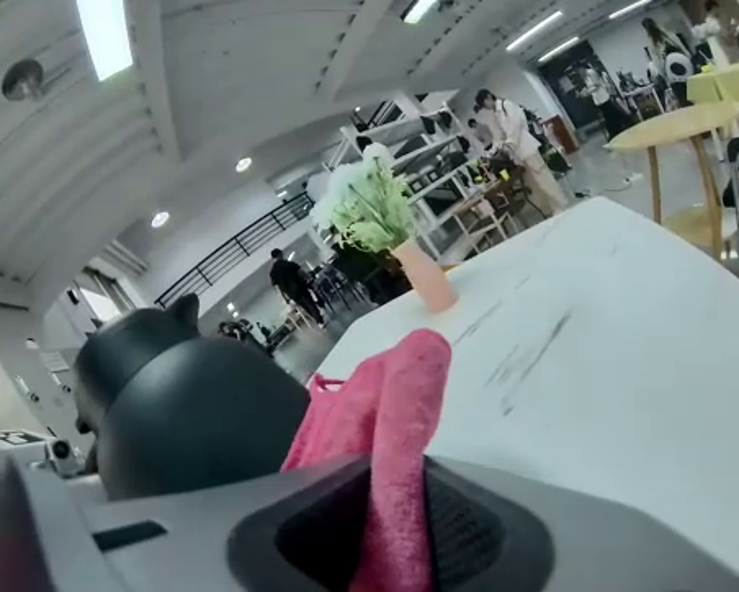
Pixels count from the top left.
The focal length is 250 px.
Query: Pixel (394, 493) and pixel (540, 426): which one is nearer to the camera? Format: JSON
Result: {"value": "pixel (394, 493)"}
Query: Depth to pixel (558, 311), please. [mm] Format: JSON
Result: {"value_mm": 211}
Query: which one closer to camera, pixel (376, 133) or pixel (622, 296)? Format: JSON
Result: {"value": "pixel (622, 296)"}
Query: Determine the additional camera distance of pixel (417, 188) over pixel (501, 360). [mm] Format: JSON
Result: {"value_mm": 2590}
Query: Can you measure pixel (622, 296) to pixel (540, 426) in mm? Format: JSON
Result: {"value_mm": 149}
Query: Length of the straight line joining pixel (394, 493) and pixel (501, 360) in mm? Format: JSON
Result: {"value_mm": 186}
